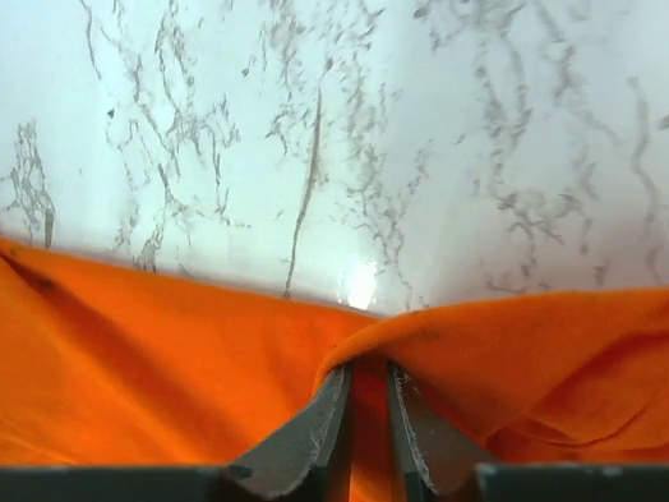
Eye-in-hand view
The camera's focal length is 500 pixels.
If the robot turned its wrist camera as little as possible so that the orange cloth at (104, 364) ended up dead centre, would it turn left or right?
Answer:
Left
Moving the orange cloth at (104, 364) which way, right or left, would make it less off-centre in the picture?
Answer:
Right
